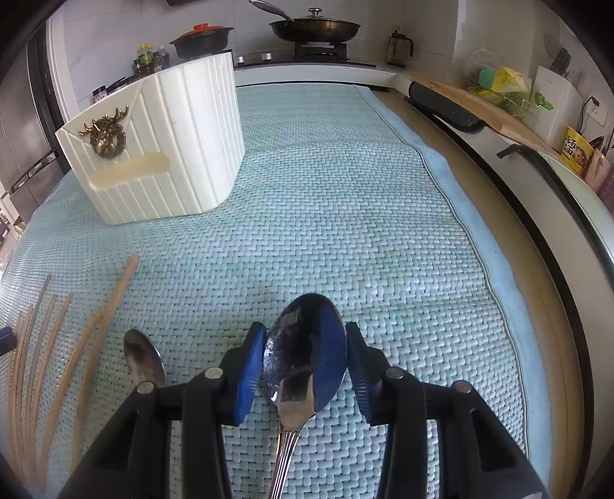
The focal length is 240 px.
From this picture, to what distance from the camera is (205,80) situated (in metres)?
0.114

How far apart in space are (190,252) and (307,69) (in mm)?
586

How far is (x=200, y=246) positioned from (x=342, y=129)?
0.256 m

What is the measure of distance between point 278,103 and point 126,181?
1.154ft

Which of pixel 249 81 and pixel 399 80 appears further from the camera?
pixel 249 81

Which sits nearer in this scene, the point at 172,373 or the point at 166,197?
the point at 172,373

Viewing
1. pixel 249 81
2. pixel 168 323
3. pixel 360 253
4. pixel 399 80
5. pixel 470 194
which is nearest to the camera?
pixel 168 323

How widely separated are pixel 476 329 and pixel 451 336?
0.023 metres

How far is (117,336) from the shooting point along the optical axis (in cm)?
12.3

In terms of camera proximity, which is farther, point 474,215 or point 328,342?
point 474,215

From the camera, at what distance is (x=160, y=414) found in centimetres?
5.6

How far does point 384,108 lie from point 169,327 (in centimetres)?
50.1

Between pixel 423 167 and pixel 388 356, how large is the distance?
221 mm

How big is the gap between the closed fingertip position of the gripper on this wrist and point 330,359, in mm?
35

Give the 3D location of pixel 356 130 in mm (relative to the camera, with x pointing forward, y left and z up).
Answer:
(294, -77, 195)

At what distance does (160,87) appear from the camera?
0.094 meters

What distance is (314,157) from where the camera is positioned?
0.771ft

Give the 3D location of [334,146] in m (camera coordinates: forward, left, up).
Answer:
(0.242, -0.036, 0.136)

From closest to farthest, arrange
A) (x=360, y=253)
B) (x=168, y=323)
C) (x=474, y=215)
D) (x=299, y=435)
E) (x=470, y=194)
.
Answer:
(x=299, y=435) → (x=168, y=323) → (x=360, y=253) → (x=474, y=215) → (x=470, y=194)

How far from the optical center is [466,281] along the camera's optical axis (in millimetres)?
146

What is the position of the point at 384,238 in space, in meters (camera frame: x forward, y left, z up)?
(0.170, -0.061, 0.021)

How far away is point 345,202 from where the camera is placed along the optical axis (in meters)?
0.194

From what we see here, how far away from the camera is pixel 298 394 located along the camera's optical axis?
0.297 ft

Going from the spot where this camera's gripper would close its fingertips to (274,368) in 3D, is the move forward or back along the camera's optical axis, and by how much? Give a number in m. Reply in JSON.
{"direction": "back", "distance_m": 0.033}

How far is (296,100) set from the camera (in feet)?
1.262

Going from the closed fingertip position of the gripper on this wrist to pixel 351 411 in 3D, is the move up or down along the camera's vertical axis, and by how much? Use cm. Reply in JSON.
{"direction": "down", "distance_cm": 3.8}

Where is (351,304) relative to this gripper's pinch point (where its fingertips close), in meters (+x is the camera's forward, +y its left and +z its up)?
(0.011, -0.028, 0.013)
